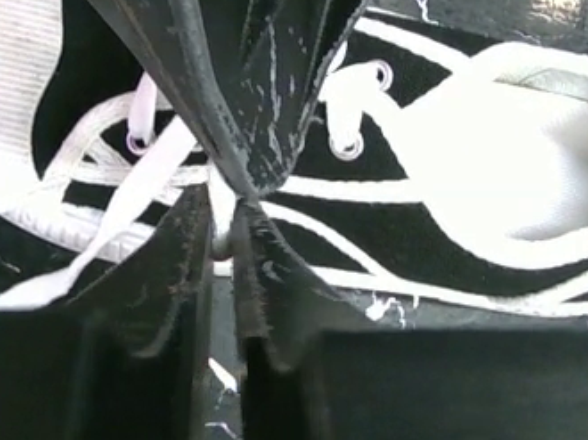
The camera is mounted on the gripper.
Along the gripper's pointing direction, would the shoe near x=515, y=179 lie beyond a 20 mm advance? Yes
teleop check: sideways distance from claw to the shoe near x=515, y=179? Use a full sentence. With respect to the gripper tips, the lateral displacement of the shoe near x=515, y=179 is 88 mm to the right.
